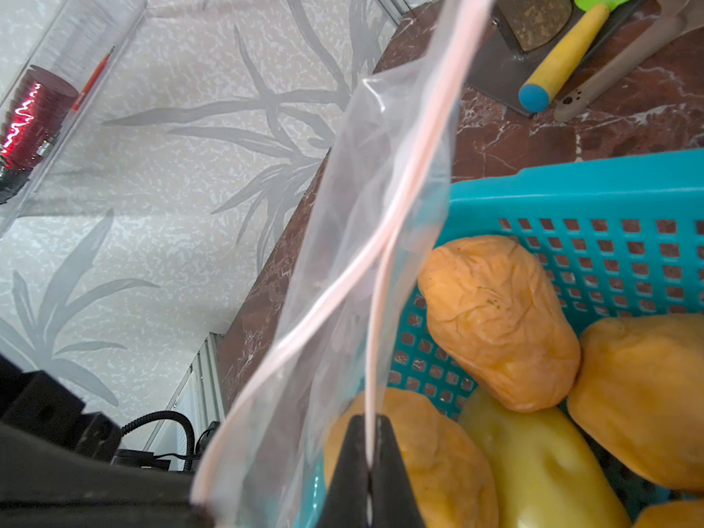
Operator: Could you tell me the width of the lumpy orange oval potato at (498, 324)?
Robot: Approximately 58 mm
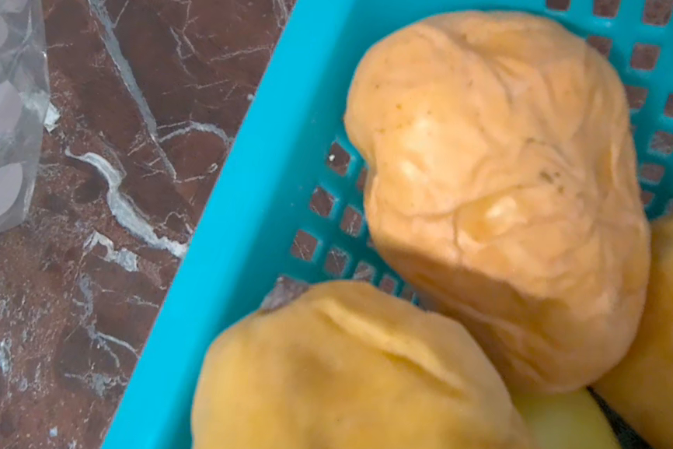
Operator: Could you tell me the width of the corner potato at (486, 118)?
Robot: Approximately 58 mm
